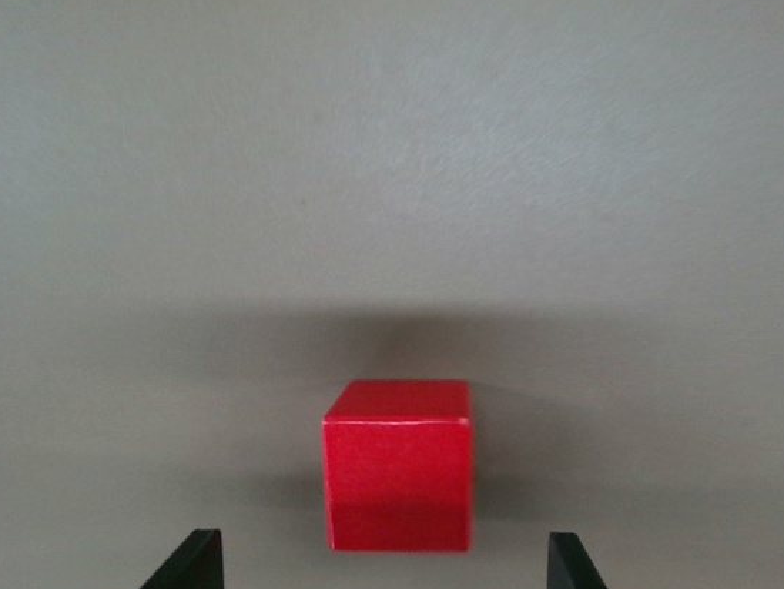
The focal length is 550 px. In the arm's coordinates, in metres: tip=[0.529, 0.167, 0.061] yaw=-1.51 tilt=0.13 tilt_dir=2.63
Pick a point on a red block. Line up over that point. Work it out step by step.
Red block: at (396, 437)
Going straight down, the gripper lands at: (395, 510)
Gap right in the image ≈ 0.002 m
Gap up in the image ≈ 0.025 m
Image right, in the arm's axes = (cos(yaw), sin(yaw)) = (cos(-1.51), sin(-1.51)) = (0.061, -0.998)
Image up, in the arm's axes = (-sin(yaw), cos(yaw)) = (0.998, 0.061)
Move = gap right × image right + gap up × image up = 0.002 × (0.061, -0.998) + 0.025 × (0.998, 0.061) = (0.025, 0.000) m
Goal = tip + move = (0.529, 0.167) + (0.025, 0.000) = (0.554, 0.167) m
Length of the move = √(0.025² + 0.000²) = 0.025 m
Lined up before moving (within 0.02 m)? 0.025 ≥ 0.02, so no
